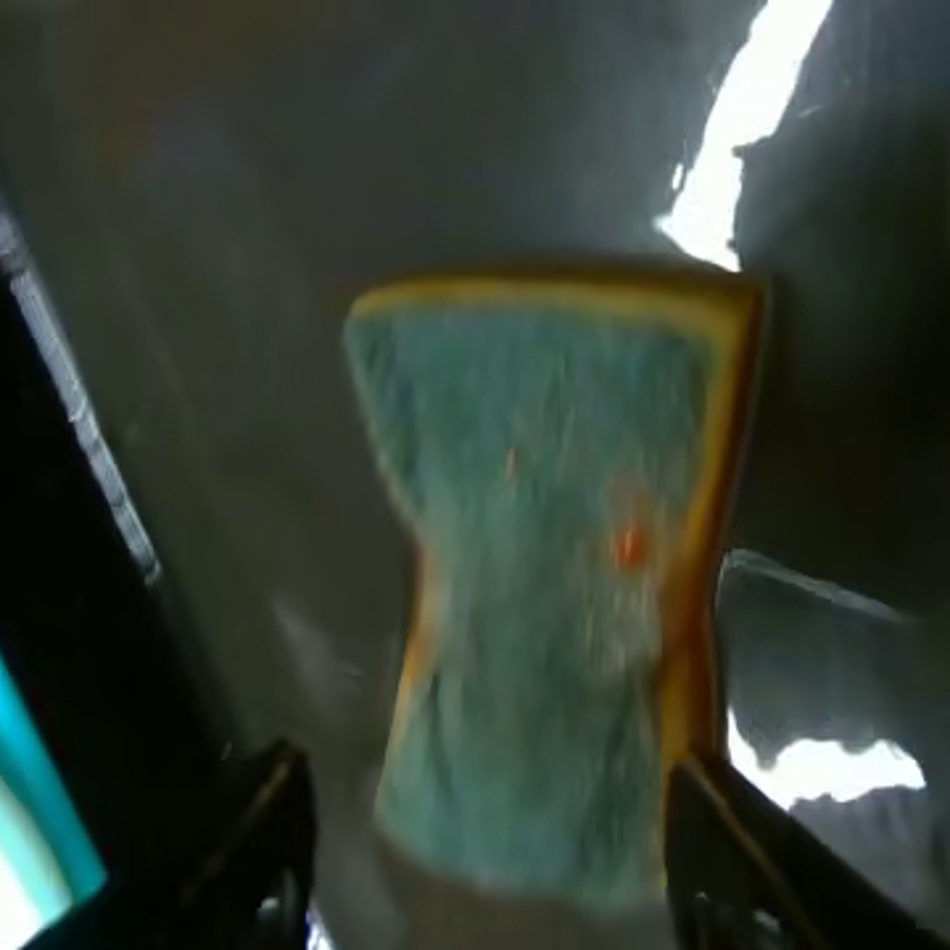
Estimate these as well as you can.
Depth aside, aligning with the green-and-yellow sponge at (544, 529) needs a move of 8 mm right and 14 mm up.
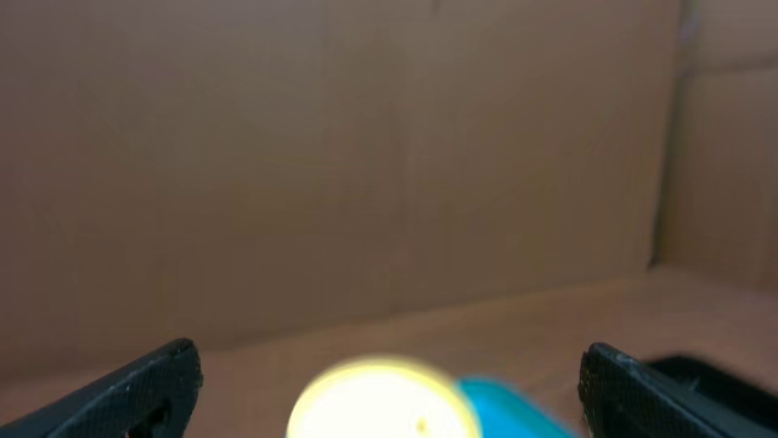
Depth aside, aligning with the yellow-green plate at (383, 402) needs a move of 7 mm left and 297 mm down.
